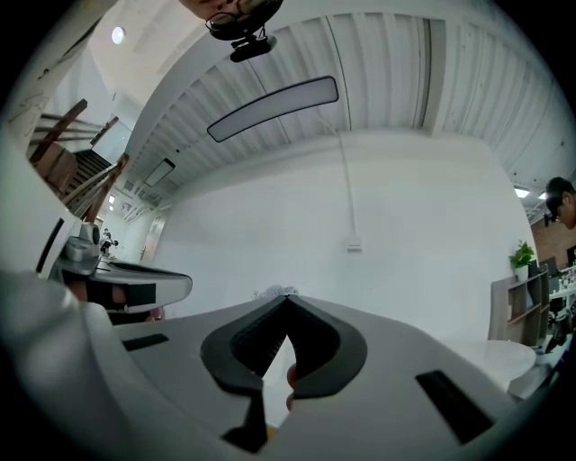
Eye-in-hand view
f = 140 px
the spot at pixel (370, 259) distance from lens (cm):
74.5
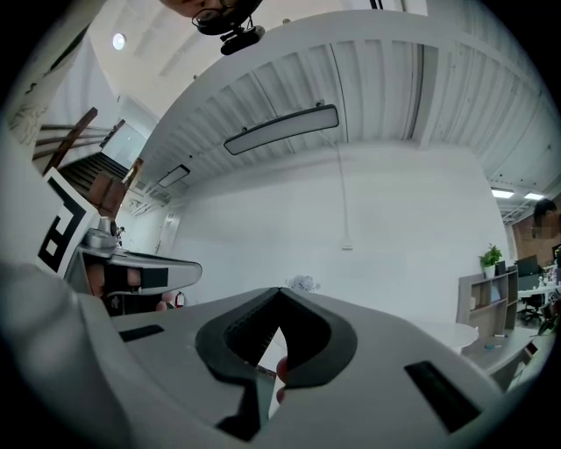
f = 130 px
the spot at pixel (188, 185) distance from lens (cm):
289.6
